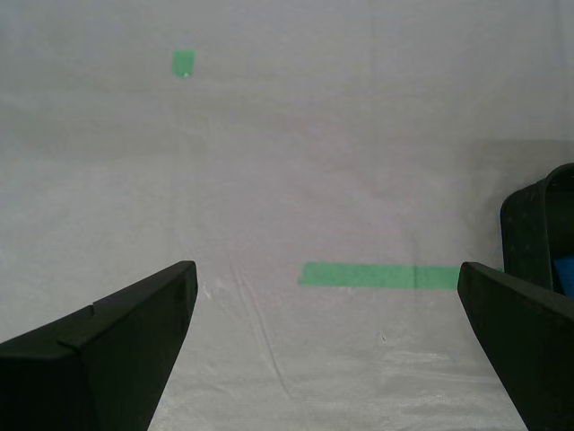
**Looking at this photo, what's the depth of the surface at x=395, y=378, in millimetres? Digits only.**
279

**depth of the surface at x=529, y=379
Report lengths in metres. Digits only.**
0.078

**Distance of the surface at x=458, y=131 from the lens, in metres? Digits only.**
0.309

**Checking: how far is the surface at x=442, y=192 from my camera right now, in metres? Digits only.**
0.302

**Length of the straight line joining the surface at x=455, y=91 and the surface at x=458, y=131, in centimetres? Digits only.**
3.8

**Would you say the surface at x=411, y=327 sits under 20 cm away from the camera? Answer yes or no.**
No.

